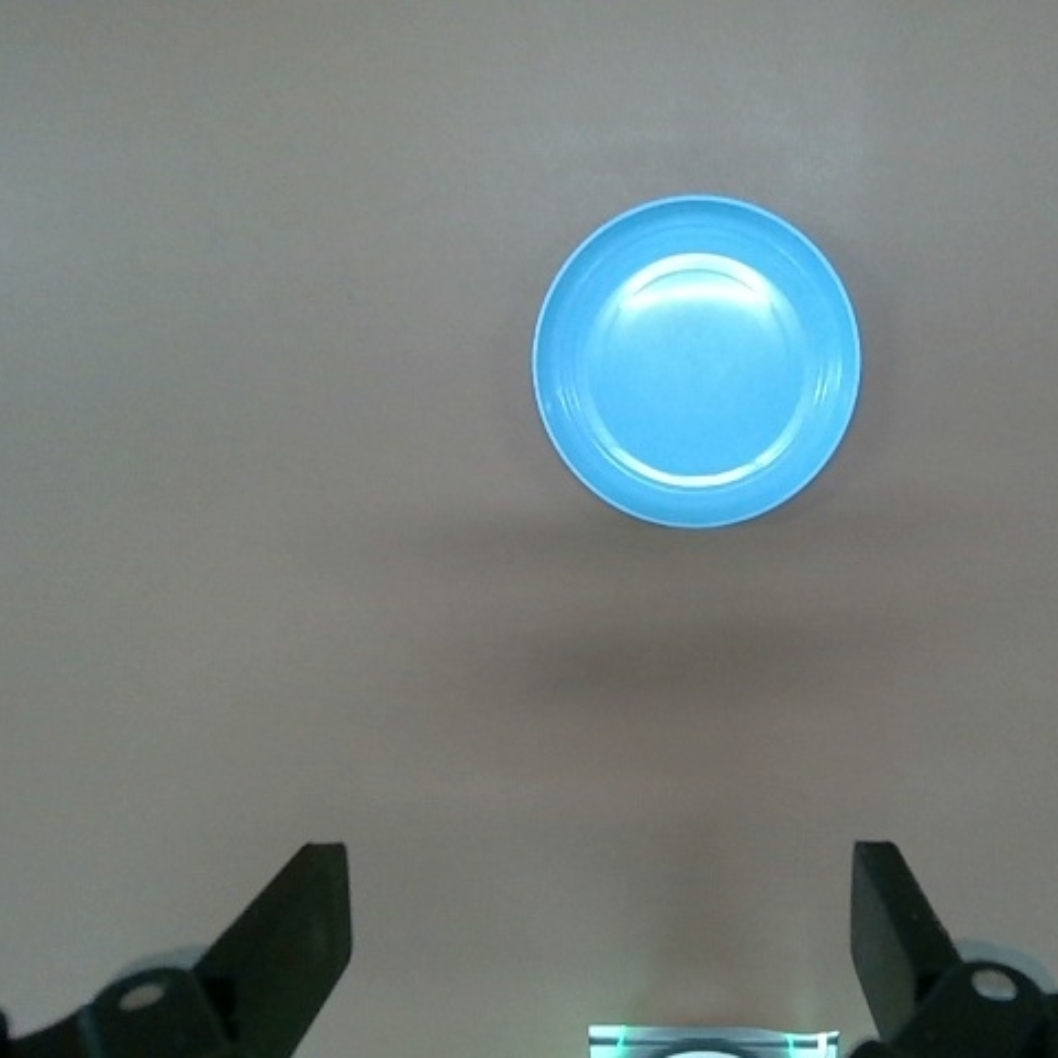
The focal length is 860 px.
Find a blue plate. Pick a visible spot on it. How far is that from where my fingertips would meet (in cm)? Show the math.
Where the fingertips would meet: at (603, 861), depth ≈ 16.4 cm
Blue plate: at (697, 342), depth ≈ 52.9 cm
Forward = object depth - fingertip depth = 52.9 - 16.4 = 36.5 cm
Right of the fingertips ≈ 3.5 cm
Down from the fingertips ≈ -18.3 cm
Total distance = sqrt(forward^2 + right^2 + down^2) = sqrt(36.5^2 + 3.5^2 + (-18.3)^2) = 41.0 cm
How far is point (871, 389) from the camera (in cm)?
53.6
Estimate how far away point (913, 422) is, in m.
0.540
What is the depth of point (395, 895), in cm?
63.8
